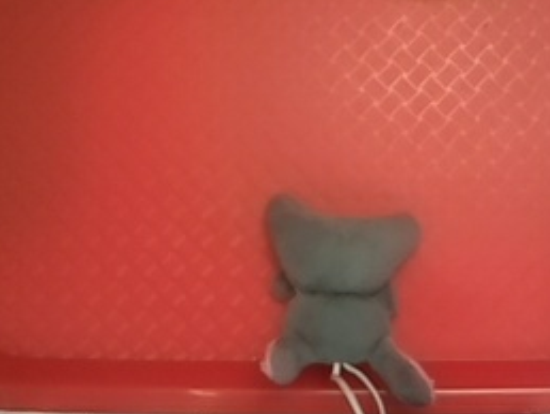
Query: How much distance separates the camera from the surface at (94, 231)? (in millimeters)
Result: 289 mm.
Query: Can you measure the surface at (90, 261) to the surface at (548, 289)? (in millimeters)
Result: 179 mm.
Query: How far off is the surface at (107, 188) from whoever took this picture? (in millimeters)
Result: 289 mm.
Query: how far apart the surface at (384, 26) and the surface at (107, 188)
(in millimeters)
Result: 127 mm.
